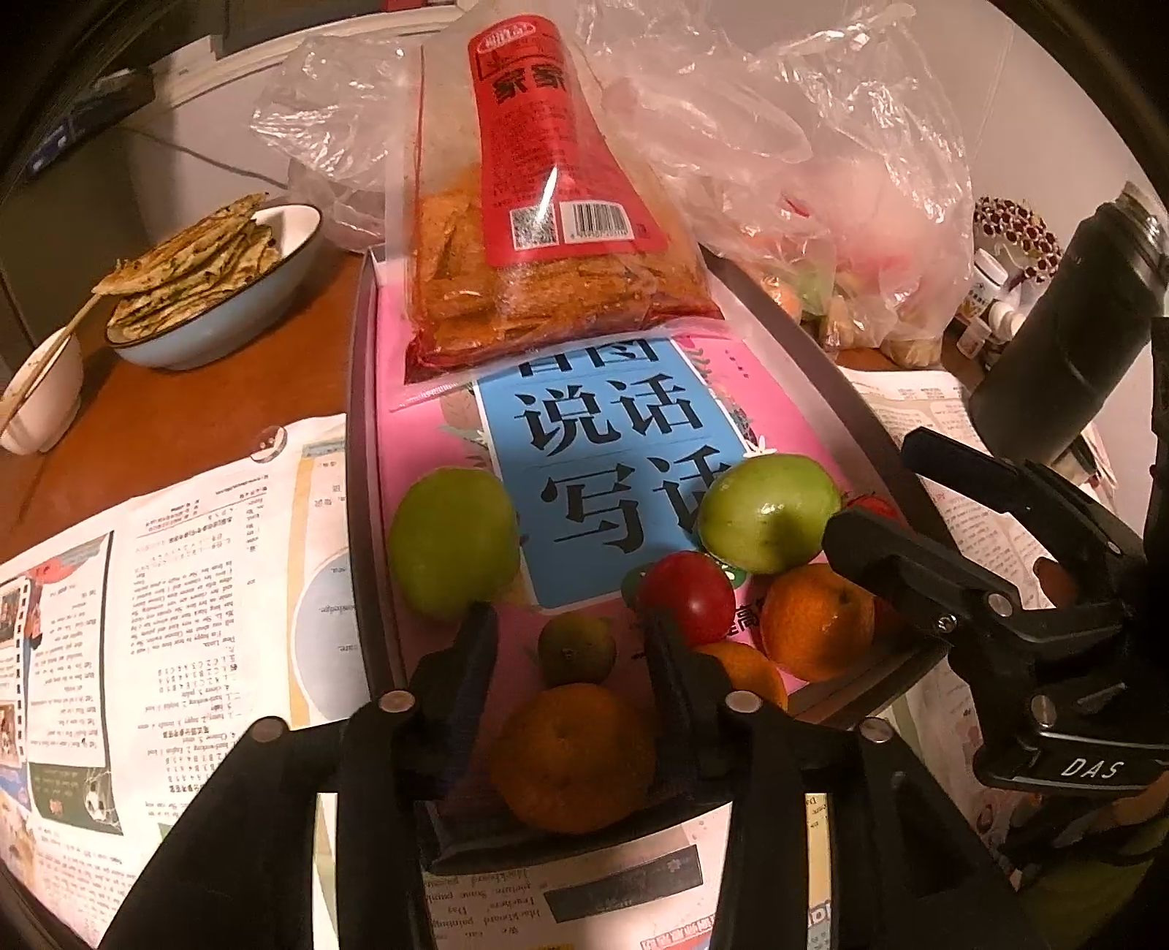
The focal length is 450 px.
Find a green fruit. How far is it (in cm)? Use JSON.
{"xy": [452, 546], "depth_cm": 11.9}
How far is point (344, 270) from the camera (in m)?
0.28
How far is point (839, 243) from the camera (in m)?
0.23
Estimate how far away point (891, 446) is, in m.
0.17
